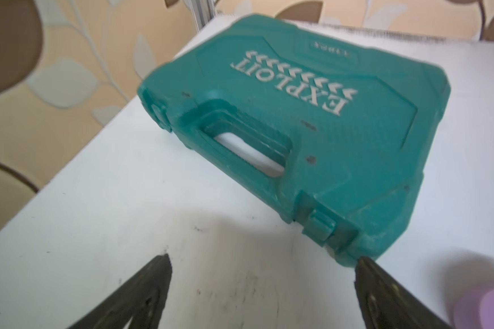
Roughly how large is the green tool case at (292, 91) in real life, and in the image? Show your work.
Real span ≈ 23.9 cm
Endpoints: (217, 34), (419, 189)
Span in the image = sqrt((419 - 217)^2 + (189 - 34)^2) = 255 px
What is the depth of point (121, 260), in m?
0.147
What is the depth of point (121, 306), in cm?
6.5
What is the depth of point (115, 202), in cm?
17.4
